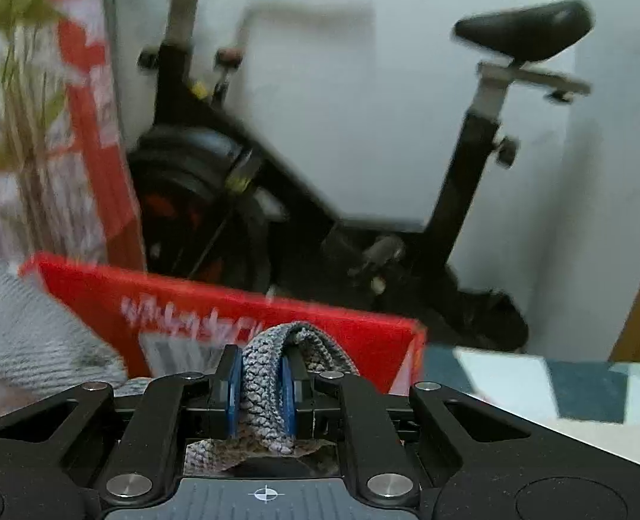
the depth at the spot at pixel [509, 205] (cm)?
103.6 centimeters
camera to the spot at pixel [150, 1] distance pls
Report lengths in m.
0.940 meters
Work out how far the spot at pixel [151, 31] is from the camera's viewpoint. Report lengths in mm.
975 millimeters
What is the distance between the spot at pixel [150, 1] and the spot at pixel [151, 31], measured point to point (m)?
0.083 meters
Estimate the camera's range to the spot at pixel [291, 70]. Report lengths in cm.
100.5 centimeters
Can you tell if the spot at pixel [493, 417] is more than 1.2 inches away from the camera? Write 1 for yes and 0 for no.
1
